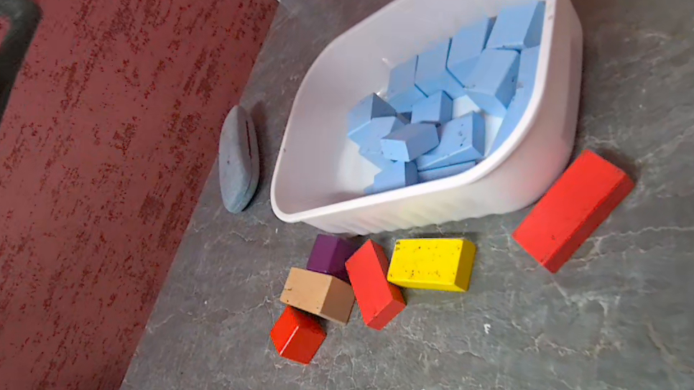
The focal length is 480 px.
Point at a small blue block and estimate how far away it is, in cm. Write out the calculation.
Position in the image: (409, 141)
Edge pixels: (382, 152), (438, 132)
Size in pixels = √((438 − 382)² + (152 − 132)²) = 59 px
Actual size ≈ 4.3 cm
Depth = focal length × actual size / size in pixels = 480 × 4.3 / 59 = 35.0 cm
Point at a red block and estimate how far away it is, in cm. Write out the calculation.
Position in the image: (591, 185)
Edge pixels: (550, 189), (594, 229)
Size in pixels = √((594 − 550)² + (229 − 189)²) = 59 px
Actual size ≈ 3.1 cm
Depth = focal length × actual size / size in pixels = 480 × 3.1 / 59 = 25.2 cm
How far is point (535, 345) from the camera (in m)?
0.26
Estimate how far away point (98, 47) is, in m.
0.68
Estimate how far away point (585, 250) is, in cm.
26.2
